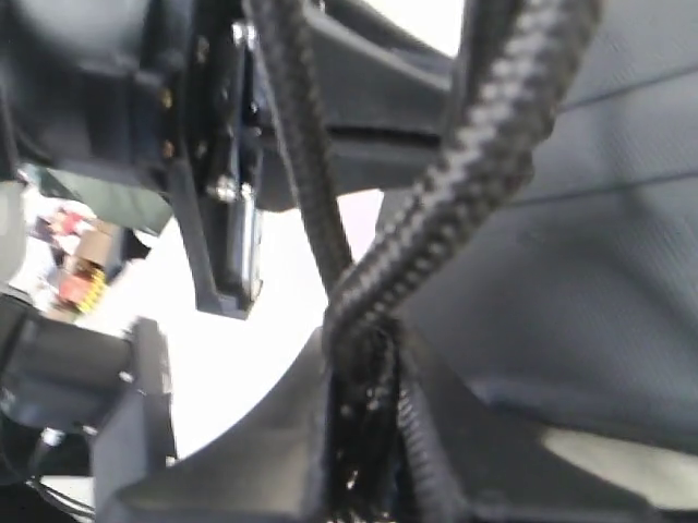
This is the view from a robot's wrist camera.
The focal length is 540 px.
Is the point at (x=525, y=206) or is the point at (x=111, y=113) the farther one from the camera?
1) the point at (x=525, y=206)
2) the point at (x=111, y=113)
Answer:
1)
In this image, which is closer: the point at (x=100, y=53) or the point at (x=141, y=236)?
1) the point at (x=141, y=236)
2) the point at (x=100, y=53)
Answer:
2)
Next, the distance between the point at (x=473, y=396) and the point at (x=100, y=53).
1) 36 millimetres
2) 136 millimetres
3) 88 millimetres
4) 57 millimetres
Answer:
2)
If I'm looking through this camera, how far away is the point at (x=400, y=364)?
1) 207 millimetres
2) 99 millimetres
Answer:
2)
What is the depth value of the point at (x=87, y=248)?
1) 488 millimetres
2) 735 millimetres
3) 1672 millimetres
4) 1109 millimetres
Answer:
3)
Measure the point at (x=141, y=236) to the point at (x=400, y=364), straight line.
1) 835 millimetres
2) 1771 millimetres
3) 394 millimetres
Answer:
1)
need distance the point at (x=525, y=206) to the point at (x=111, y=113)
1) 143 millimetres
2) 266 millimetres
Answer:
1)
